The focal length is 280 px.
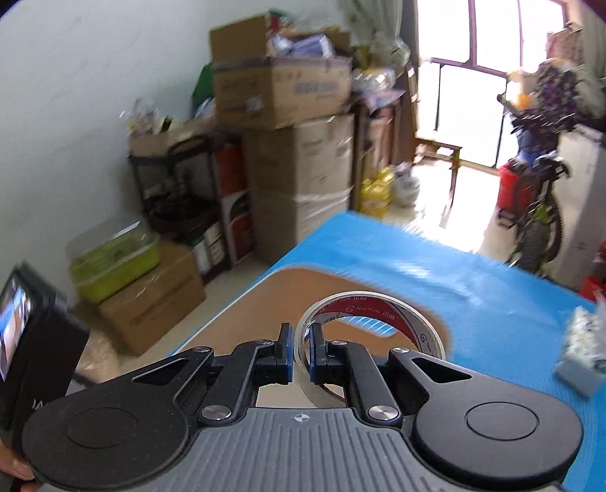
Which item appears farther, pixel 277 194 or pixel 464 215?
pixel 464 215

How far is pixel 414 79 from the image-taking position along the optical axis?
1.620m

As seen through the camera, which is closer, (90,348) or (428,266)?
(428,266)

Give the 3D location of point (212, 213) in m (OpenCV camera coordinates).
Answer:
(-0.369, -0.212, 1.080)

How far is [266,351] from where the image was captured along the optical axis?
0.312ft

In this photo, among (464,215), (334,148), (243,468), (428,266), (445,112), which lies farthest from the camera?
(445,112)

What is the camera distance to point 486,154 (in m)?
2.404

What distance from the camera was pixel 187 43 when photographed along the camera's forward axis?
96.7cm

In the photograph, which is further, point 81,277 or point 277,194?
point 277,194

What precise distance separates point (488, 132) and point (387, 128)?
161.8cm

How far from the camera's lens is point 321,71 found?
82.0 centimetres

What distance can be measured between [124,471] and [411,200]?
6.093ft

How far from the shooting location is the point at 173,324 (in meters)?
0.971

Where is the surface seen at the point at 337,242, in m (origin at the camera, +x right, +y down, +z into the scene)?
(0.070, -0.049, 0.581)

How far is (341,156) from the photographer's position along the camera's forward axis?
44.00 inches

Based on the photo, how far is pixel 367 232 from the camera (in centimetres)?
61.0

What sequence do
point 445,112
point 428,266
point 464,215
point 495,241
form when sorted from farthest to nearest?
point 445,112, point 464,215, point 495,241, point 428,266

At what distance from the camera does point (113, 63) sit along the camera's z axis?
729 mm

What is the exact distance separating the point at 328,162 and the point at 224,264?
63.2 centimetres

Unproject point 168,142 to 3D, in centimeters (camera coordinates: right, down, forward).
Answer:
(-44.4, -40.5, 78.2)

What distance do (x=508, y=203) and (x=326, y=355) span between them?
2.207m

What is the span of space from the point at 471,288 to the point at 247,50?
0.858m

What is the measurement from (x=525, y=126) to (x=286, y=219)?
1.168 metres
